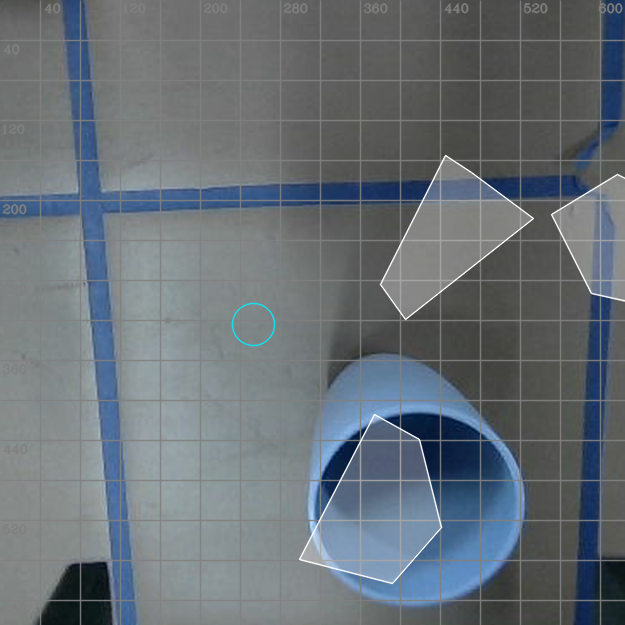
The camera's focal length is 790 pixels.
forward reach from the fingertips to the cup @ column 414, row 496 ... 19.4 cm
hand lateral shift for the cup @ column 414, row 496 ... Right: 4.3 cm
